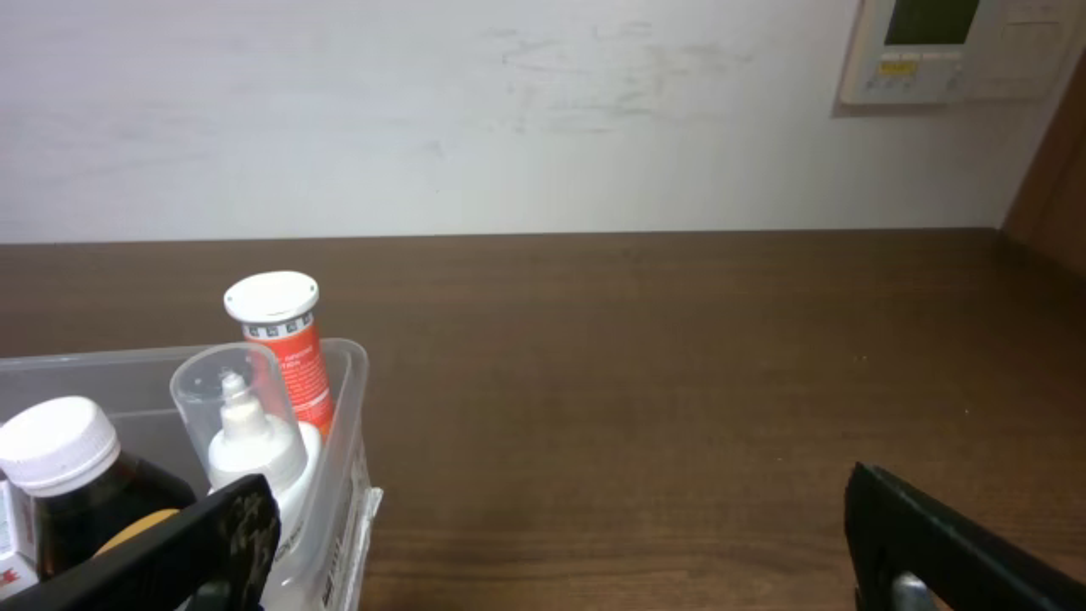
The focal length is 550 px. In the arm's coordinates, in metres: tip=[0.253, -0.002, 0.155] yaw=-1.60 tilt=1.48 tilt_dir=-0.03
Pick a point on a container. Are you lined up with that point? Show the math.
Container: pixel (314, 579)
Where the gripper would land if it went straight down: below the picture
Gap right in the picture ≈ -0.071 m
Gap up in the picture ≈ 0.043 m
Picture right, in the arm's axes = (cos(yaw), sin(yaw)) = (cos(-1.60), sin(-1.60)) = (-0.029, -1.000)
Picture up, in the arm's axes = (-sin(yaw), cos(yaw)) = (1.000, -0.029)
Move = gap right × picture right + gap up × picture up = -0.071 × (-0.029, -1.000) + 0.043 × (1.000, -0.029) = (0.045, 0.070) m
New position = tip + move = (0.253, -0.002) + (0.045, 0.070) = (0.298, 0.068) m
Distance to move = √(0.045² + 0.070²) = 0.083 m
Lined up (within 0.02 m)? 0.083 ≥ 0.02, so no
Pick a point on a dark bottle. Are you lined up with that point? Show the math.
Dark bottle: pixel (95, 489)
Where the gripper would land if it went straight down: below the picture
Gap right in the picture ≈ -0.160 m
Gap up in the picture ≈ 0.071 m
Picture right, in the arm's axes = (cos(yaw), sin(yaw)) = (cos(-1.60), sin(-1.60)) = (-0.029, -1.000)
Picture up, in the arm's axes = (-sin(yaw), cos(yaw)) = (1.000, -0.029)
Move = gap right × picture right + gap up × picture up = -0.160 × (-0.029, -1.000) + 0.071 × (1.000, -0.029) = (0.076, 0.158) m
New position = tip + move = (0.253, -0.002) + (0.076, 0.158) = (0.329, 0.156) m
Distance to move = √(0.076² + 0.158²) = 0.175 m
Lined up (within 0.02 m)? 0.175 ≥ 0.02, so no
